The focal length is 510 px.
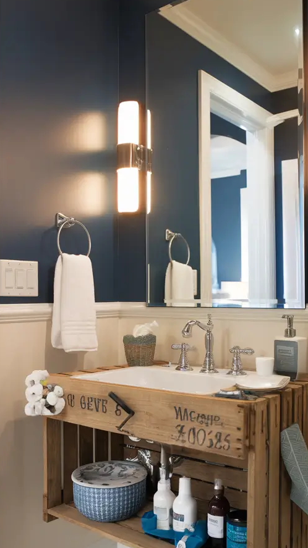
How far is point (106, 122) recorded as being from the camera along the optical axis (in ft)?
6.96

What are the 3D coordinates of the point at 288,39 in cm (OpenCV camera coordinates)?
(43, -75, 168)

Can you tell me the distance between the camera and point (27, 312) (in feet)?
5.74

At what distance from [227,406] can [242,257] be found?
706 mm

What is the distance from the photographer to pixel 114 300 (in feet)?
6.96

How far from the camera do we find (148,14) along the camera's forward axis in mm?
2086

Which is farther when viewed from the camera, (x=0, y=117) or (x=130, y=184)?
(x=130, y=184)

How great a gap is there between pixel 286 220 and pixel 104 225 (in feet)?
2.50

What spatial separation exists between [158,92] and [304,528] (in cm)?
163

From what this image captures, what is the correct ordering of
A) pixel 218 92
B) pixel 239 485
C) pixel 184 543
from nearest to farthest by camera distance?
pixel 184 543
pixel 239 485
pixel 218 92

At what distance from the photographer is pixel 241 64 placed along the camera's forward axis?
181 centimetres

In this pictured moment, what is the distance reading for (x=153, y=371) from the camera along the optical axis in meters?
1.77

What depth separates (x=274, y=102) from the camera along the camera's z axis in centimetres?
171

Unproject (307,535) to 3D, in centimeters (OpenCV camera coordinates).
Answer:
(44, 76, 142)

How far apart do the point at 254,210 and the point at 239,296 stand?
0.97 ft

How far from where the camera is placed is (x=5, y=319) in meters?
1.69

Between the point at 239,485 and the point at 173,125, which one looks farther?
the point at 173,125

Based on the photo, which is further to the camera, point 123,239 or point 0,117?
point 123,239

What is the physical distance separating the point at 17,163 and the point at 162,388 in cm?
90

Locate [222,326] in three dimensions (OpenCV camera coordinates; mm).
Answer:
(243, 187, 1800)

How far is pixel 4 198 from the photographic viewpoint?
5.61 feet

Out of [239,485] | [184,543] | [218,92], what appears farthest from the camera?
[218,92]

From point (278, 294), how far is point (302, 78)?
2.25 ft
